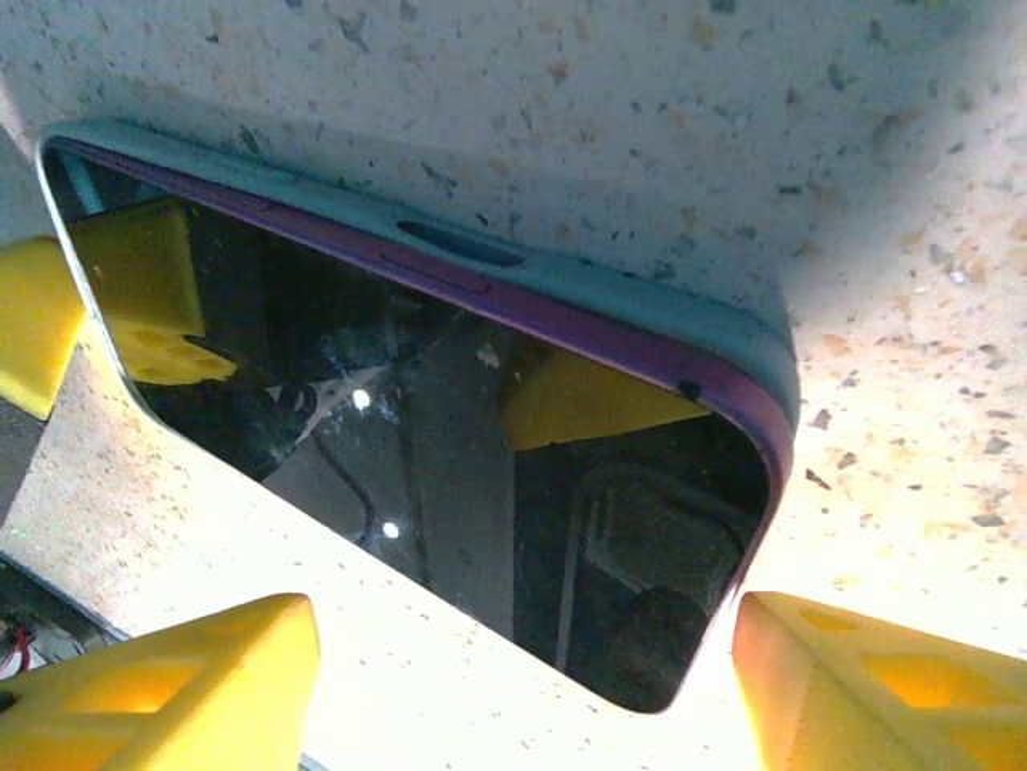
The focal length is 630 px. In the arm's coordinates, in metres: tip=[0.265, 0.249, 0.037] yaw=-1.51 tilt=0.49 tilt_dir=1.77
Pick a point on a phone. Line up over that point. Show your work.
Phone: at (554, 440)
Where the gripper would land: (559, 570)
Gap right in the picture ≈ 0.000 m
Gap up in the picture ≈ 0.026 m
Picture right, in the arm's axes = (cos(yaw), sin(yaw)) = (cos(-1.51), sin(-1.51)) = (0.061, -0.998)
Picture up, in the arm's axes = (-sin(yaw), cos(yaw)) = (0.998, 0.061)
Move = gap right · picture right + gap up · picture up = 0.000 · (0.061, -0.998) + 0.026 · (0.998, 0.061) = (0.026, 0.002) m
Goal = tip + move = (0.265, 0.249) + (0.026, 0.002) = (0.291, 0.251) m
Distance to move = √(0.026² + 0.002²) = 0.026 m
Already lined up (within 0.02 m)? 0.026 ≥ 0.02, so no
